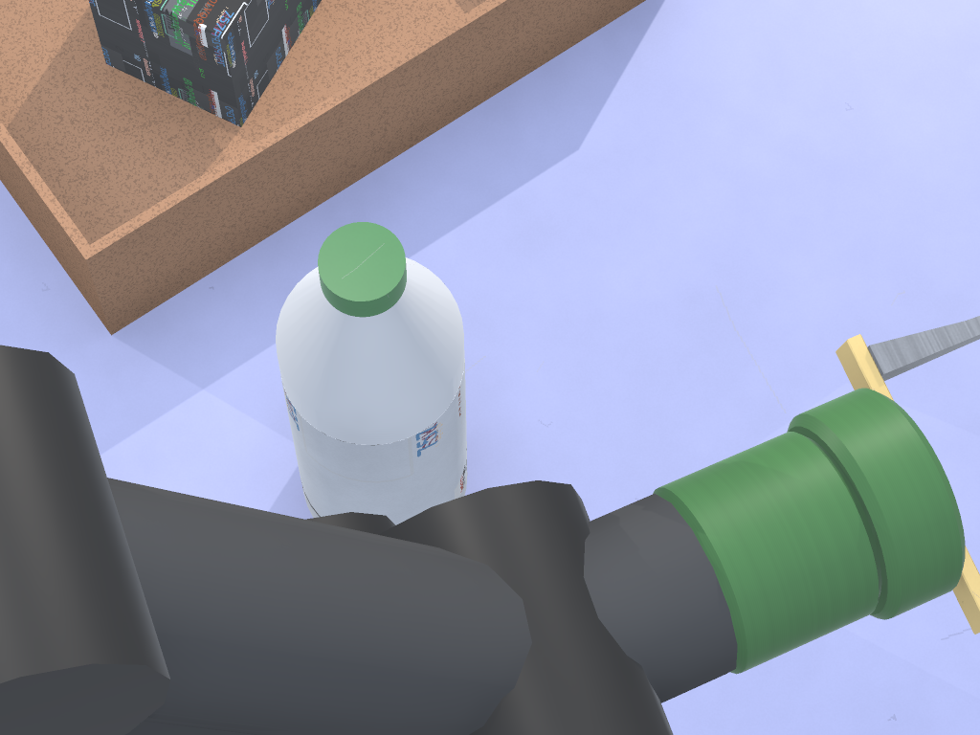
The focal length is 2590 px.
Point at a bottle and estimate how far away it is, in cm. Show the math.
Position in the image: (374, 379)
Edges: (281, 376), (464, 371)
Apparent span = sqrt((464 - 281)^2 + (376 - 371)^2) = 183 px
Actual span ≈ 6.6 cm
Distance from the camera = focal length * actual span / apparent span = 2590 * 6.6 / 183 = 93.4 cm
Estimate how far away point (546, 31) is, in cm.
112.6
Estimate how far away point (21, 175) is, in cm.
105.7
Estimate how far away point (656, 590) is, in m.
0.859
